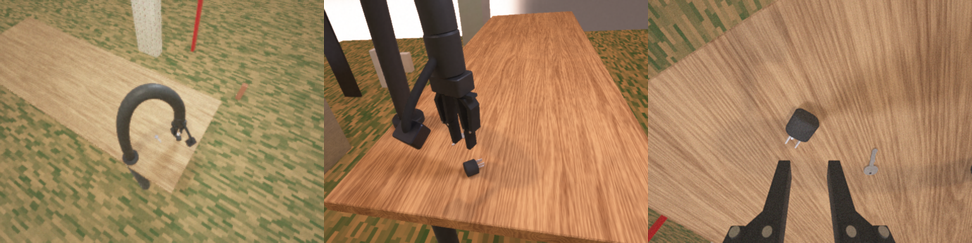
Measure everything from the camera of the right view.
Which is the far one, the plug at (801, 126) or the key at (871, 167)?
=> In this photo, of the plug at (801, 126) and the key at (871, 167), the more distant one is the key.
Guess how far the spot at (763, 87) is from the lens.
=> In camera coordinates, the spot at (763, 87) has a depth of 15.6 cm.
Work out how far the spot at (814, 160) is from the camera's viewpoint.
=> The z-distance from the camera to the spot at (814, 160) is 21.1 cm.
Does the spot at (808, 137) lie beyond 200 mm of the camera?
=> no
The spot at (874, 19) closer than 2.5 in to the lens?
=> no
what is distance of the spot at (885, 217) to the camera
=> Measured from the camera, the spot at (885, 217) is 29.0 cm away.
